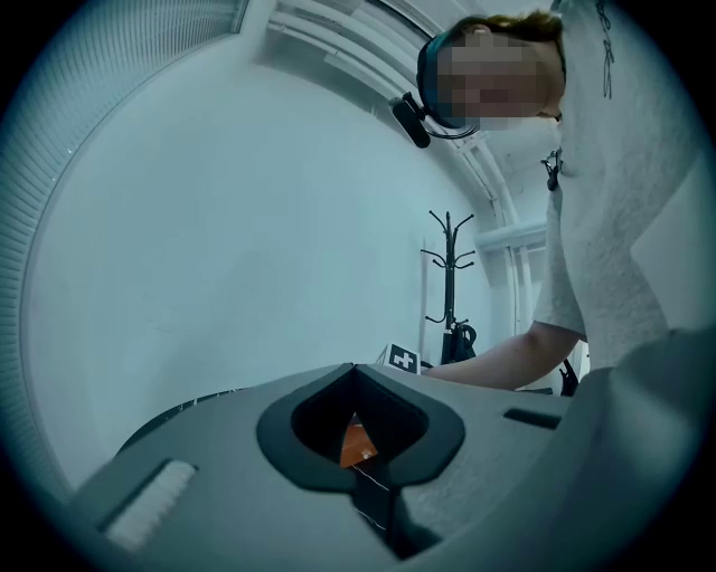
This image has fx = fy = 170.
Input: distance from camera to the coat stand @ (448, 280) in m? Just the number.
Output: 0.920
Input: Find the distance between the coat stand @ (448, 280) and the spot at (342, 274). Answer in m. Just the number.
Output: 0.621
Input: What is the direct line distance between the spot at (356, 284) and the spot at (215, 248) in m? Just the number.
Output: 0.599
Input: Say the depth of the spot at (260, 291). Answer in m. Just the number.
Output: 0.569
